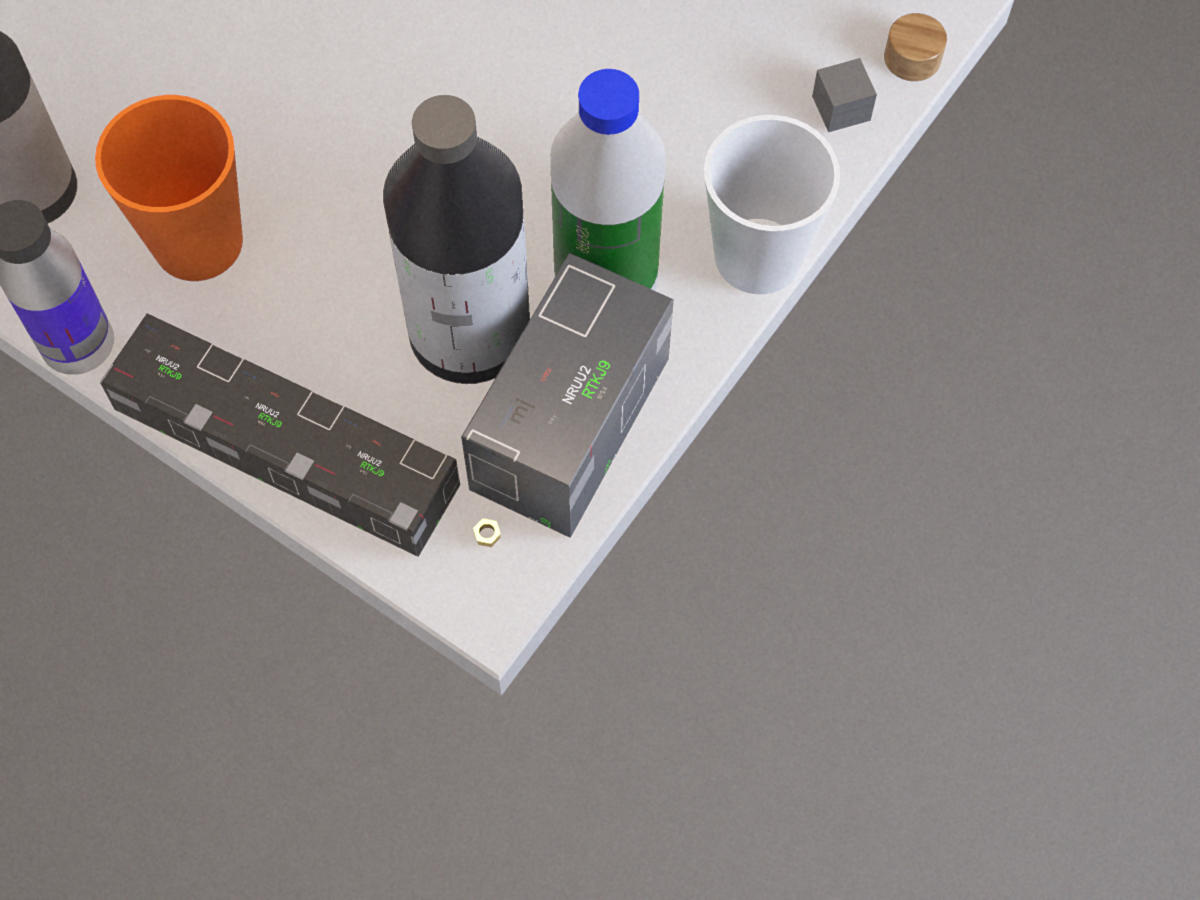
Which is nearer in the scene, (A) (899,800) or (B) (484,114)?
(B) (484,114)

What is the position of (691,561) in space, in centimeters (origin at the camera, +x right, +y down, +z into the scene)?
(8.8, 10.7, 182.3)

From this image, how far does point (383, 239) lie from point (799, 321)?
2.926 ft

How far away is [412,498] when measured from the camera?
99.5cm

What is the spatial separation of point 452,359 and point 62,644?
35.16 inches

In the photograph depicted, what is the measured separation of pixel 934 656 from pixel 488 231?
3.216 ft

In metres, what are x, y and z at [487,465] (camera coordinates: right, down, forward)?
(-0.059, 0.008, 0.989)

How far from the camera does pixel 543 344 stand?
3.256 feet

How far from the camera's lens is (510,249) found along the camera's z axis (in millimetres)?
955

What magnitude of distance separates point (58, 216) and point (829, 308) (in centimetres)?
99.7

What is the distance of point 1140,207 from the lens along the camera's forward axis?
1987 mm

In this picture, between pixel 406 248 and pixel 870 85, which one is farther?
pixel 870 85

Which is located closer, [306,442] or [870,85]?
[306,442]

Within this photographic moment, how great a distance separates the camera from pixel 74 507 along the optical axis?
1843mm

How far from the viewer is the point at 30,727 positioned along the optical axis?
175.3 cm

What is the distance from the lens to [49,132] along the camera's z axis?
1057 millimetres

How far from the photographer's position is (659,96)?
1.143m

